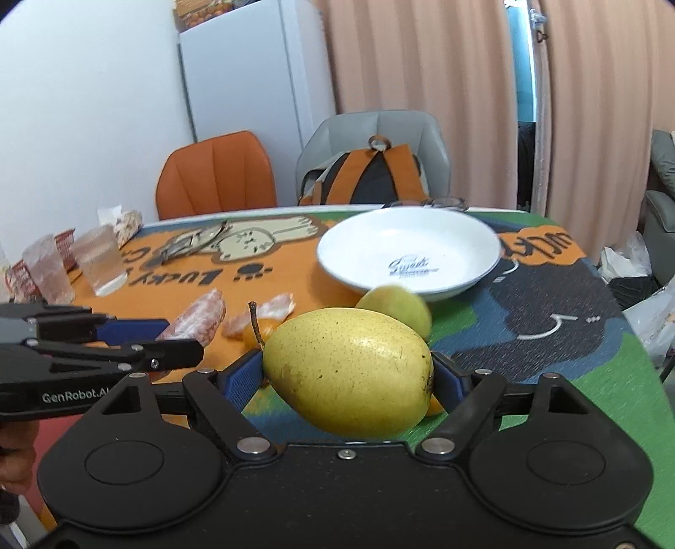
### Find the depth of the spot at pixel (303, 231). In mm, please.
approximately 499 mm

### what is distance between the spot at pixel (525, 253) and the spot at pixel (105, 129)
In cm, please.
approximately 118.4 cm

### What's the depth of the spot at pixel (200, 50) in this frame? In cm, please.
approximately 93.4 cm

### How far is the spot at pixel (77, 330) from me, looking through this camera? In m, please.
approximately 0.147 m

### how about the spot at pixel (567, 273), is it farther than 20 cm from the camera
yes

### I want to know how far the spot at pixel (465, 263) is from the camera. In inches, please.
approximately 13.5 in

